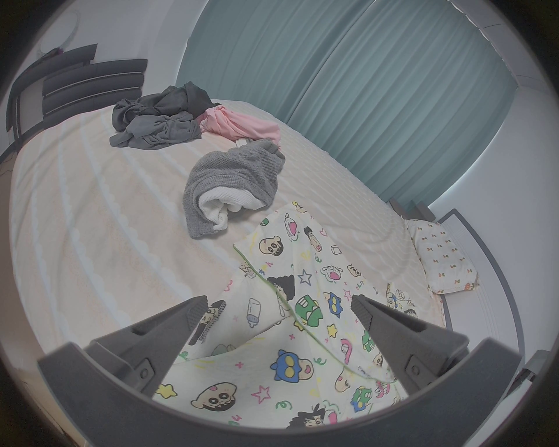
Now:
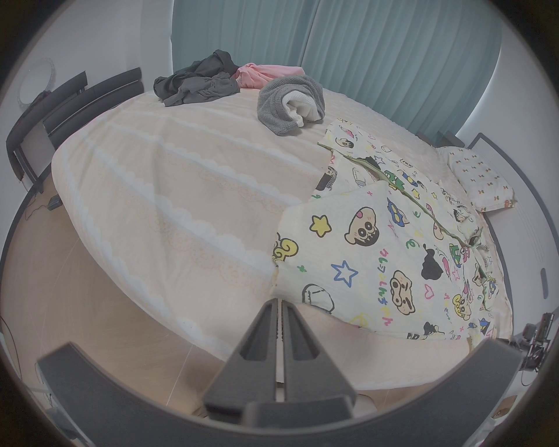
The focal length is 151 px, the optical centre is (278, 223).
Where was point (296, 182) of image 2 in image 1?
hidden
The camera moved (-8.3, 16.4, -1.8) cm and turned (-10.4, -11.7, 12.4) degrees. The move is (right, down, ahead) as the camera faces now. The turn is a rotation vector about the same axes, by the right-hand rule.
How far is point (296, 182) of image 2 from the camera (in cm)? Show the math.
Match in image 1: hidden, so can't triangulate
Depth ≈ 18.2 cm
